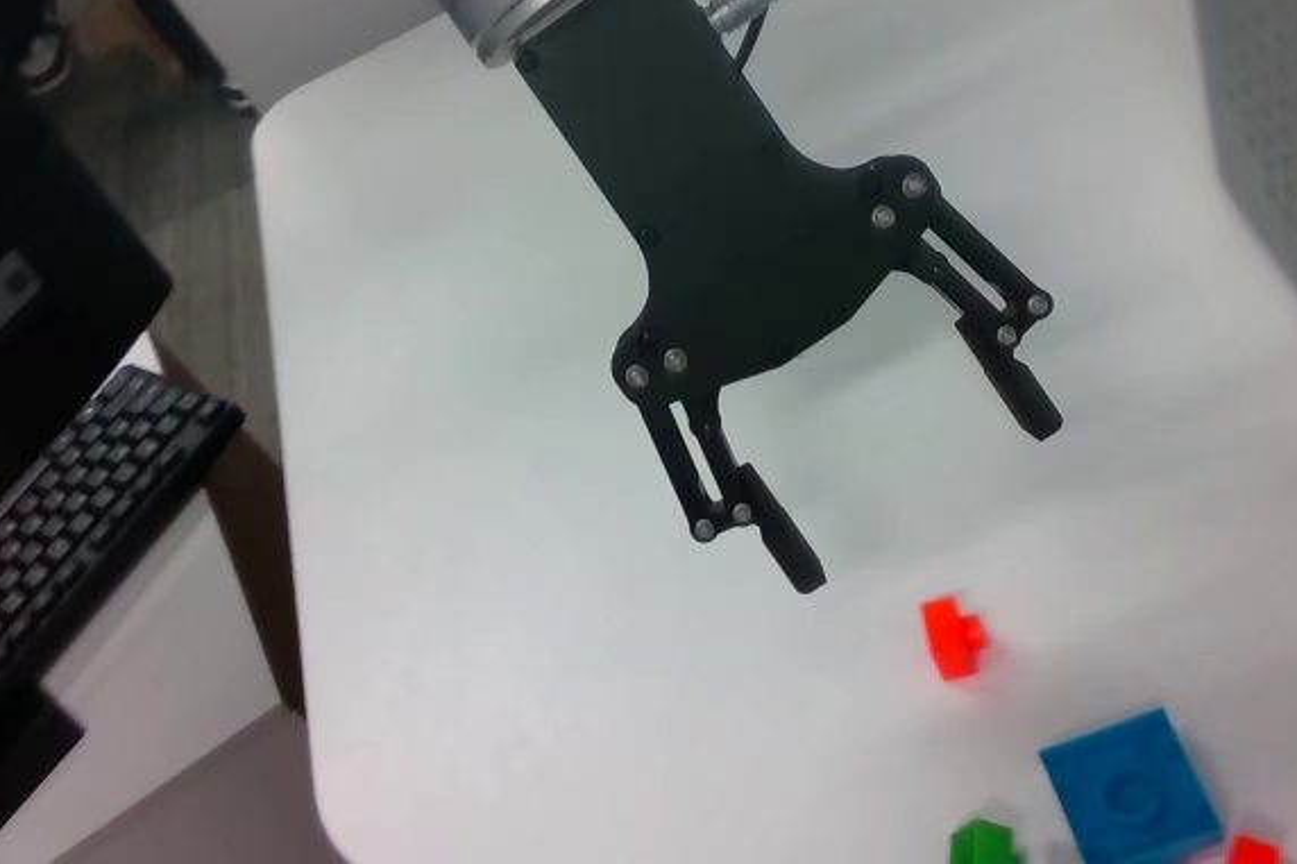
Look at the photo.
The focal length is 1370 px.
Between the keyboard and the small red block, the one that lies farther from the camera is the keyboard.
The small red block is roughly 1.6 cm across.
